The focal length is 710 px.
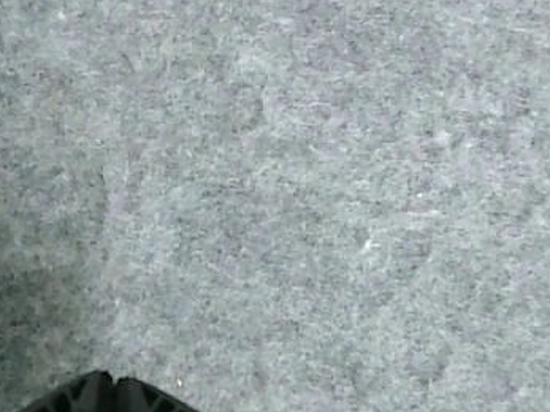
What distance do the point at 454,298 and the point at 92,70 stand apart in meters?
0.114

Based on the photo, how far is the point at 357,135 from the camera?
201 millimetres

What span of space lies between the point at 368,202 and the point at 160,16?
77 mm

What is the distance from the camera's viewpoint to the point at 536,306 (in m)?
0.195

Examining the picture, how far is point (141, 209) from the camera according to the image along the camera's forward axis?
0.182 m

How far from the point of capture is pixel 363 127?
0.664 ft

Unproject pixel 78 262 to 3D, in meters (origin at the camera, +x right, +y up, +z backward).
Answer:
(-0.049, -0.014, -0.175)

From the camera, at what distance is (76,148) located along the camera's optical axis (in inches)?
7.28

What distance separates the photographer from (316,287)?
0.184 m

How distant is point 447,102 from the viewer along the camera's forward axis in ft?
0.693

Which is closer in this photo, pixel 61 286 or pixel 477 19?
pixel 61 286

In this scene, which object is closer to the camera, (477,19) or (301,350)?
(301,350)

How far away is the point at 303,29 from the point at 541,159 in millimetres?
76

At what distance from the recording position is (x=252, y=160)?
0.193m

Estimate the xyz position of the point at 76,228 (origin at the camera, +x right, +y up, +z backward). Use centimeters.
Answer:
(-5.0, -0.6, -17.7)

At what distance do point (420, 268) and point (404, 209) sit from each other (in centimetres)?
1.6

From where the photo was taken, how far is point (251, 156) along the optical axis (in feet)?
0.634

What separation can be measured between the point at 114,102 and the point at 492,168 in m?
0.105

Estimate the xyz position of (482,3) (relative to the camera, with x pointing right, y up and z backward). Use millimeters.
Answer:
(61, 59, -224)
